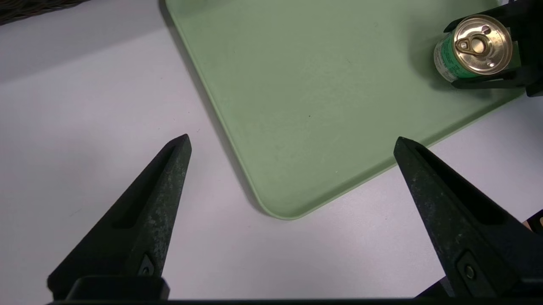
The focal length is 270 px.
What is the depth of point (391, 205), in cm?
30.0
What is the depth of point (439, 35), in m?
0.333
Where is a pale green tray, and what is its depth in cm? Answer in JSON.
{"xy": [325, 85], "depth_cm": 29.5}
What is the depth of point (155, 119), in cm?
25.8
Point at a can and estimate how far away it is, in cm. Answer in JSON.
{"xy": [474, 50], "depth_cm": 29.0}
